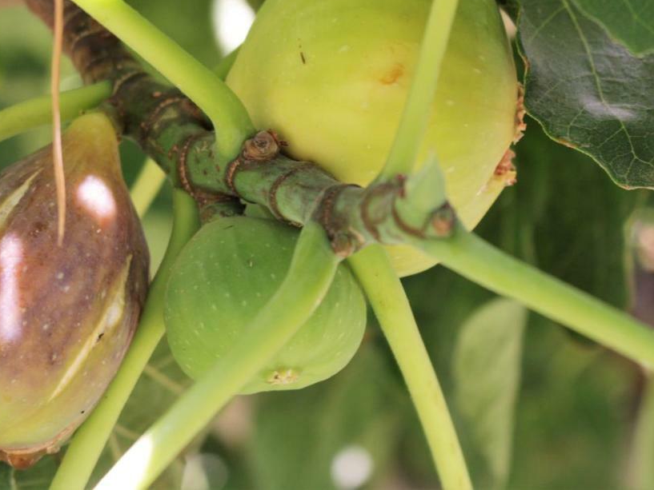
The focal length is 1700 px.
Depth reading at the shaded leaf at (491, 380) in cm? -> 46.1 cm
